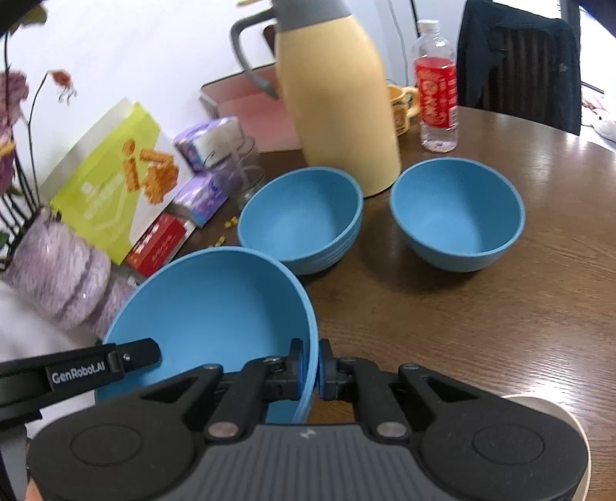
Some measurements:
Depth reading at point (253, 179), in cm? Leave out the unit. 39.4
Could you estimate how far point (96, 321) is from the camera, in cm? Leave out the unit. 32.9
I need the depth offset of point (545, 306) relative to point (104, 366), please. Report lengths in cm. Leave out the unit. 11.6
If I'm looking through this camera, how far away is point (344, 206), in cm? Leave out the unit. 35.3
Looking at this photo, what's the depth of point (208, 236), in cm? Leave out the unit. 45.8
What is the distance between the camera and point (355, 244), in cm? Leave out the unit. 35.9
